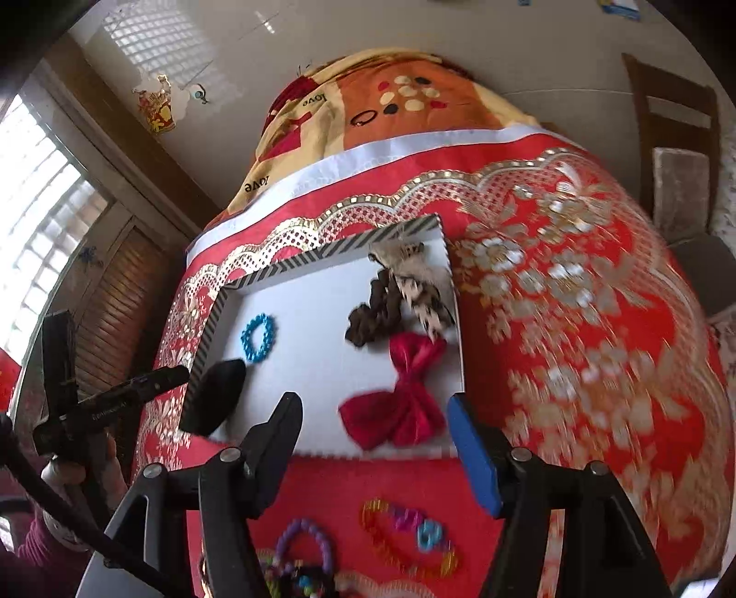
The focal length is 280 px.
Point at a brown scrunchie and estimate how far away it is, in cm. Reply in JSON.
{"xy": [376, 320], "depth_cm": 25.4}
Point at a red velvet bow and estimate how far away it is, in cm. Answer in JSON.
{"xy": [405, 416], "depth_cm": 19.6}
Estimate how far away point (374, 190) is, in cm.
34.3
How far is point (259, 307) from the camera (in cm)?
37.7
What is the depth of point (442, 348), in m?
0.201
